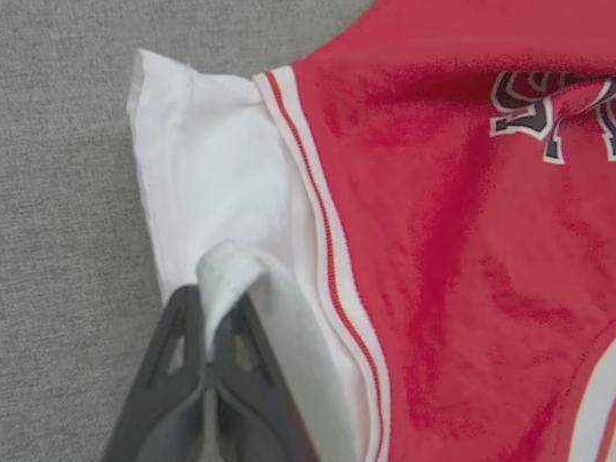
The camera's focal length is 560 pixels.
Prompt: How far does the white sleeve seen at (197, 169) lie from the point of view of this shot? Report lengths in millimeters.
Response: It's 157 millimeters away.

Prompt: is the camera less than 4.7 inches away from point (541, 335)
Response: no

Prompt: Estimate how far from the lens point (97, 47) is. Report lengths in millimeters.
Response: 202 millimeters from the camera.

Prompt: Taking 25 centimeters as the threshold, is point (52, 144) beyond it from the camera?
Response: no

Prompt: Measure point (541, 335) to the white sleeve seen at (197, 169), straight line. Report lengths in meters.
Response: 0.135 meters or so.

